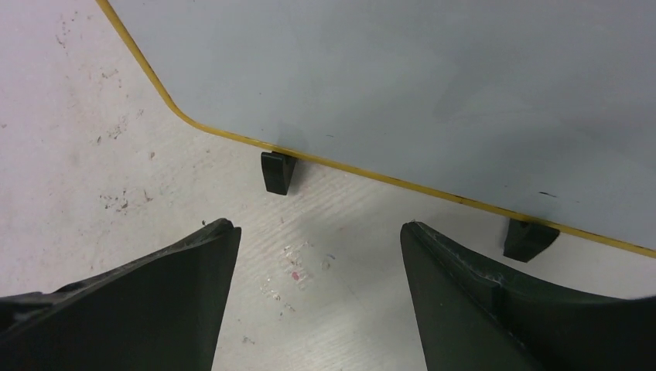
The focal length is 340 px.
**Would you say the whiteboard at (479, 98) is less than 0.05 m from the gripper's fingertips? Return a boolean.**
False

